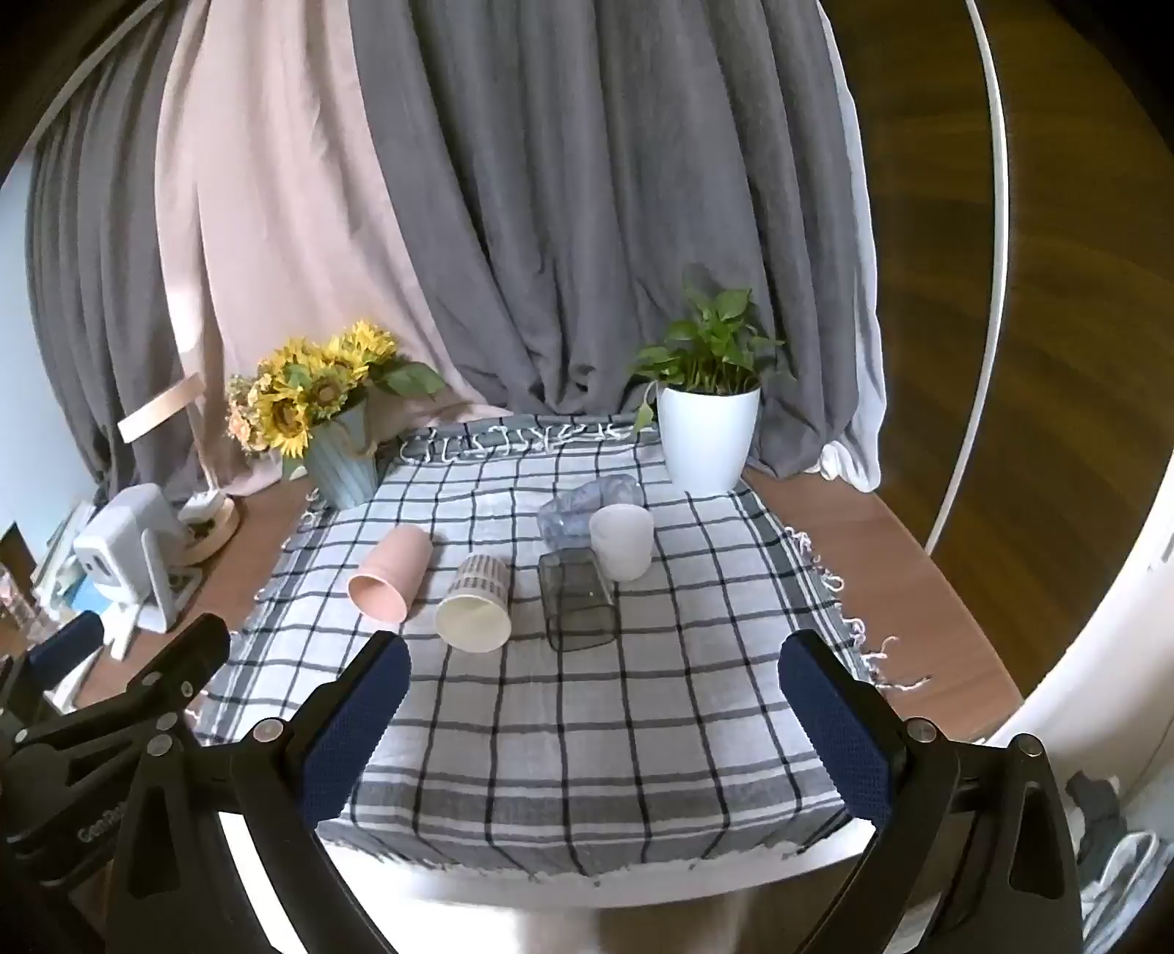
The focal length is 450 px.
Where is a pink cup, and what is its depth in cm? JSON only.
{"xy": [385, 584], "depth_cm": 45.6}
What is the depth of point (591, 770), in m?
0.315
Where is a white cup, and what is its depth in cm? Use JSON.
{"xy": [621, 528], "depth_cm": 47.7}
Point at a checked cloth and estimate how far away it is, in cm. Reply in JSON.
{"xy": [662, 743], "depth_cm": 33.0}
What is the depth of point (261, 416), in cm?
46.7
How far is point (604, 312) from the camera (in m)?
0.610
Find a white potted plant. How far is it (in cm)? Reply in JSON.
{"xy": [706, 369], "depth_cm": 55.9}
